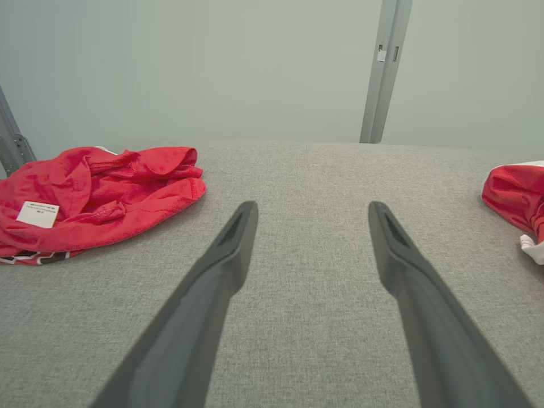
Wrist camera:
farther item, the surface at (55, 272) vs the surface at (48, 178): the surface at (48, 178)
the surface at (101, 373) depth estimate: 18.8 centimeters
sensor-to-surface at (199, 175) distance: 35.3 centimeters
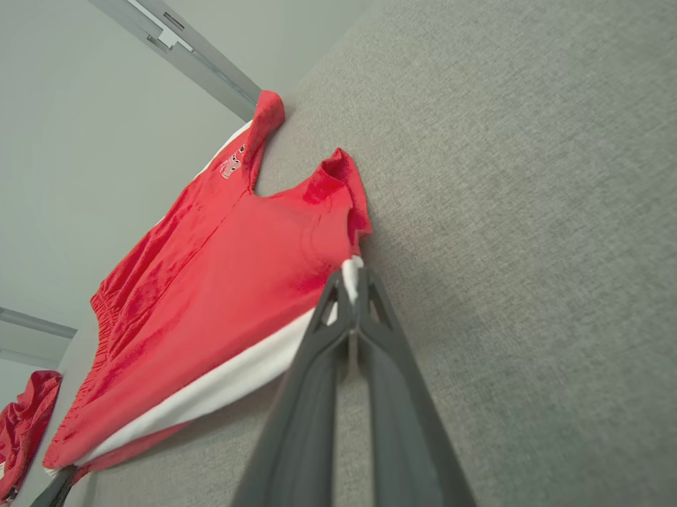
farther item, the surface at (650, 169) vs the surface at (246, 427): the surface at (246, 427)
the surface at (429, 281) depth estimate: 14.7 centimeters
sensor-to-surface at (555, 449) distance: 10.2 centimeters
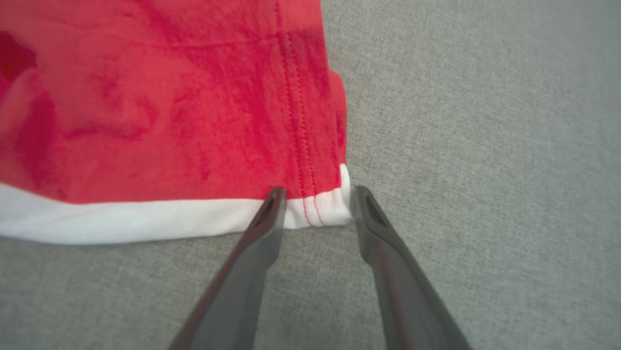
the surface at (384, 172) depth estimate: 11.0 centimeters
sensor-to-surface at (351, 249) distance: 10.0 centimeters
